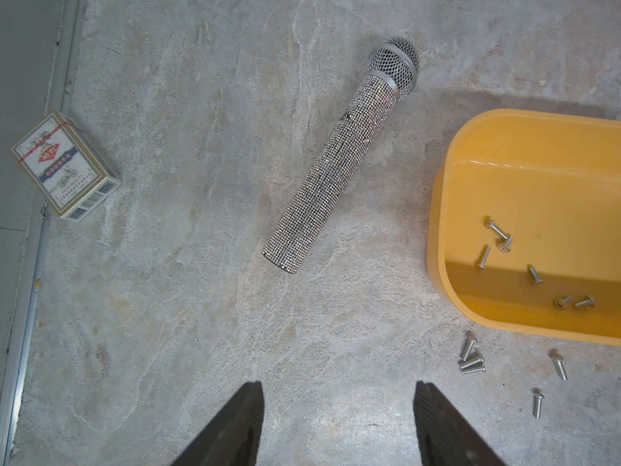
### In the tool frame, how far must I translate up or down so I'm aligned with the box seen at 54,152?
4.7 cm up

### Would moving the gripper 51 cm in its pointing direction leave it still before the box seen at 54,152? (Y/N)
N

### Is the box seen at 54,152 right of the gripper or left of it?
left

